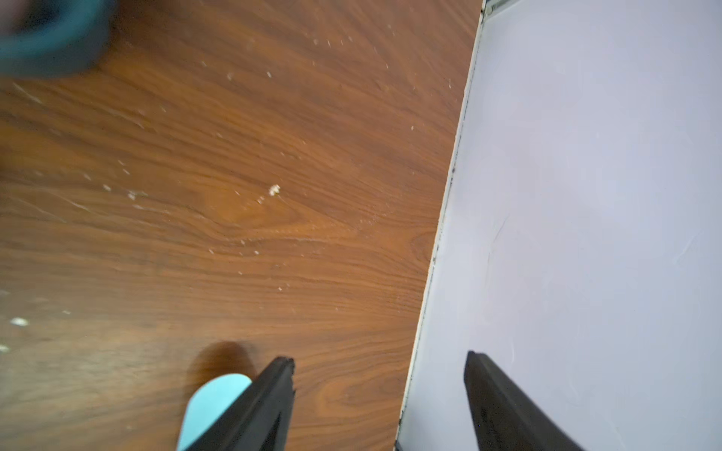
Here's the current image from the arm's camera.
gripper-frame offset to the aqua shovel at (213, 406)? 129 millimeters left; 124 millimeters down; 58 millimeters forward
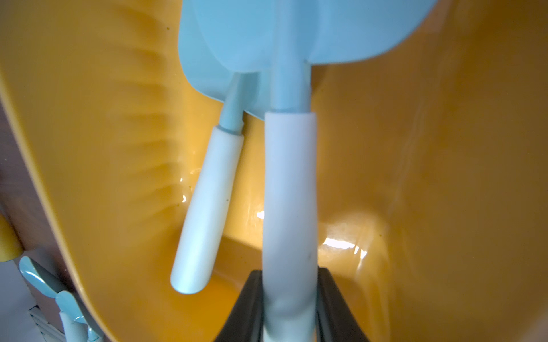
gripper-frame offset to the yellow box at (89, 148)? 91 millimeters left; 57 millimeters up; 22 millimeters forward
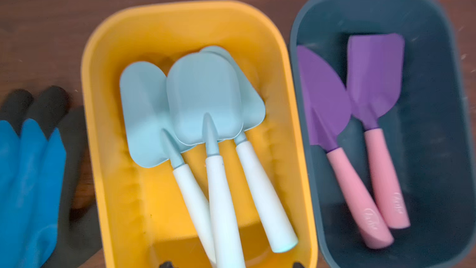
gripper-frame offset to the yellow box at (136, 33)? 79 millimeters left; 85 millimeters up; 139 millimeters forward
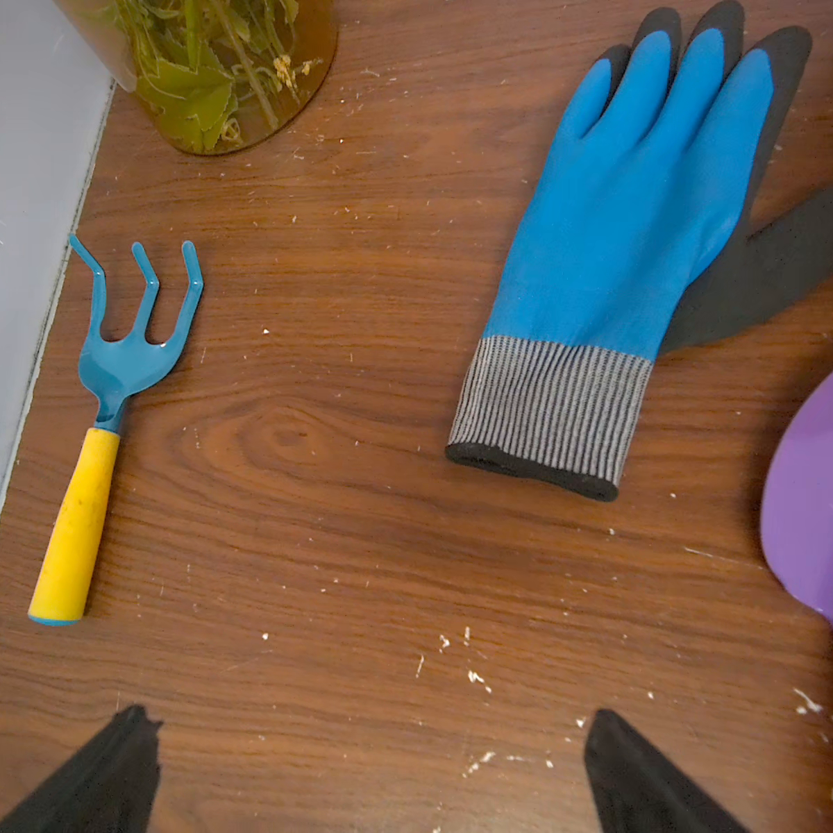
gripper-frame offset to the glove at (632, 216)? 128 millimeters right; 81 millimeters up; 183 millimeters forward
